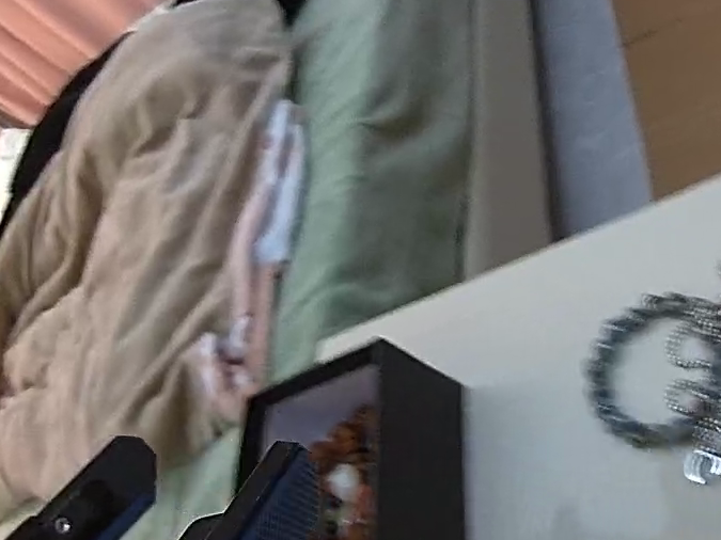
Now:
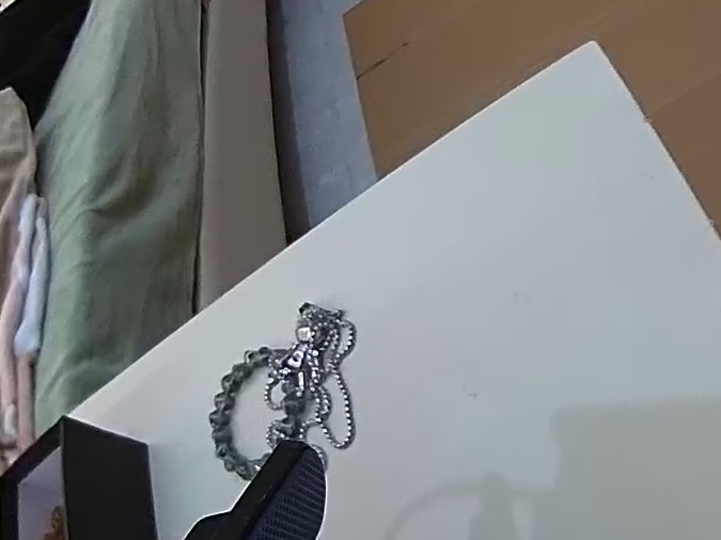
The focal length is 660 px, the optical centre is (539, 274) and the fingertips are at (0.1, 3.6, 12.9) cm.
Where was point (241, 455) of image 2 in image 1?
[626, 414]
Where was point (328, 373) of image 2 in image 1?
out of view
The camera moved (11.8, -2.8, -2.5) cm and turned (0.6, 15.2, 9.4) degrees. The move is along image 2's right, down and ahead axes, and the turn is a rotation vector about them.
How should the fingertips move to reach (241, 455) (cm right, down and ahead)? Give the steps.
Same point in image 1: (626, 414)
Lens distortion: too large to triangulate
Estimated depth: about 28.4 cm
Right of the camera: about -14.2 cm
Down from the camera: about 8.6 cm
From the fingertips = (right, down, depth) - fingertips = (-14.2, 8.6, 28.4) - (0.1, 3.6, 12.9) = (-14.3, 5.0, 15.5) cm
If I closed now, would that point be between the fingertips? no
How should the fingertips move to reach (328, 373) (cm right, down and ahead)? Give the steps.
Same point in image 1: out of view, so can't triangulate
Estimated depth: about 27.8 cm
Right of the camera: about -9.3 cm
Down from the camera: about 4.3 cm
From the fingertips = (right, down, depth) - fingertips = (-9.3, 4.3, 27.8) - (0.1, 3.6, 12.9) = (-9.4, 0.7, 14.9) cm
If I closed now, would that point be between the fingertips? no
